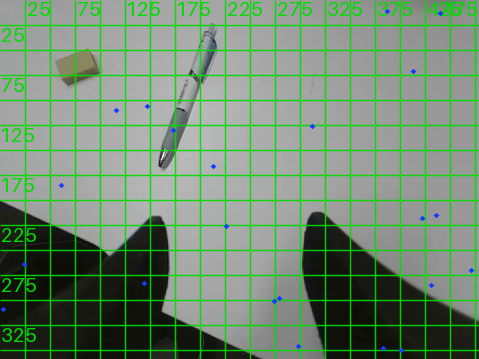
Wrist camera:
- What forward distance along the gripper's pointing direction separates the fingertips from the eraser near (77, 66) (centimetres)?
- 24.0 cm
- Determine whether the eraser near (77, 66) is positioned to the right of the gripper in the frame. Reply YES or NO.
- NO
